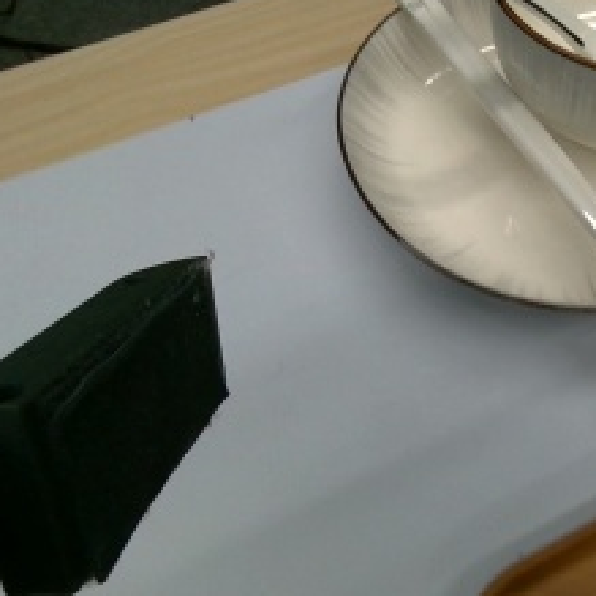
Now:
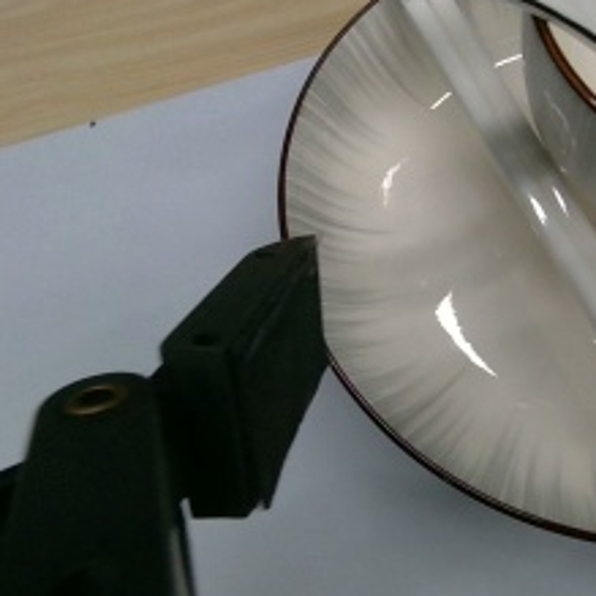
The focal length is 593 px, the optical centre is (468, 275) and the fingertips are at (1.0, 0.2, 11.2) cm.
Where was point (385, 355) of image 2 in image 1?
[421, 230]
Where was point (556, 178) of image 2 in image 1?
[522, 105]
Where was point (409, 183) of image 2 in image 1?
[423, 134]
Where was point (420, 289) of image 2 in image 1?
[439, 196]
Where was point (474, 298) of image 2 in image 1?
[477, 198]
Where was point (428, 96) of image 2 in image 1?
[426, 77]
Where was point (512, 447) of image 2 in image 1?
[512, 278]
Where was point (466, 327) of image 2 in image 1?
[473, 216]
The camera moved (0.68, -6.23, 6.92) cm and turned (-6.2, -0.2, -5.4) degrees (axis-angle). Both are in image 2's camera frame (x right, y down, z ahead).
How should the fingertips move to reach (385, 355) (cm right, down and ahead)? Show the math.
In image 1: (421, 230)
Lens distortion: small
Corrected for the turn = (421, 230) rotated by (6.2, 0.2, 5.4) degrees = (430, 161)
Shift in y = 161 − 355 = -194 px
Pixels from centre = 161 − 275 = -114 px
Depth = (focal length × move down − pixels from centre × move ahead) / shift = (593 × (-6.23) − (-114) × 6.92) / (-194) = (-3694.39 − (-788.88)) / (-194) = -2905.51 / (-194) = 15.0 cm
Right of the camera = (x − centre x) × depth / focal length = (385 − 468) × 15.0 / 593 = -2.1 cm
Down from the camera = (y − centre y) × depth / focal length = (355 − 275) × 15.0 / 593 = 2.0 cm
From the fingertips = (right, down, depth) − fingertips = (-2.1, 2.0, 15.0) − (1.0, 0.2, 11.2) = (-3.1, 1.8, 3.8) cm
Would the fingertips close on that exact spot? no
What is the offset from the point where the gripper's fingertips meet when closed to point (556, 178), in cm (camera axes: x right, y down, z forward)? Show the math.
In image 1: (522, 105)
Lens distortion: small
Corrected for the turn = (522, 105) rotated by (6.2, 0.2, 5.4) degrees = (546, 39)
Shift in y = 39 − 178 = -139 px
Pixels from centre = 39 − 275 = -236 px
Depth = (focal length × move down − pixels from centre × move ahead) / shift = (593 × (-6.23) − (-236) × 6.92) / (-139) = (-3694.39 − (-1633.12)) / (-139) = -2061.27 / (-139) = 14.8 cm
Right of the camera = (x − centre x) × depth / focal length = (556 − 468) × 14.8 / 593 = 2.2 cm
Down from the camera = (y − centre y) × depth / focal length = (178 − 275) × 14.8 / 593 = -2.4 cm
From the fingertips = (right, down, depth) − fingertips = (2.2, -2.4, 14.8) − (1.0, 0.2, 11.2) = (1.2, -2.6, 3.6) cm
Would the fingertips close on that exact spot? no
